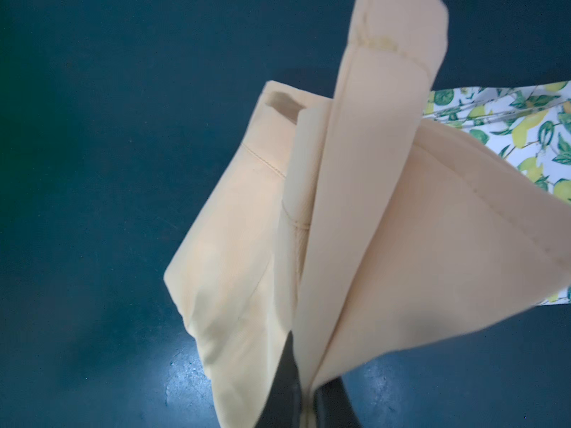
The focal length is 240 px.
Q1. Say the depth of point (158, 190).
A1. 0.265 m

Q2. Say the depth of point (206, 124).
A2. 0.255 m

Q3. Say the depth of point (414, 397).
A3. 0.239 m

Q4. Say the depth of point (241, 118).
A4. 0.250 m

Q5. Say the depth of point (86, 360).
A5. 0.284 m

Q6. Say the depth of point (63, 30).
A6. 0.271 m

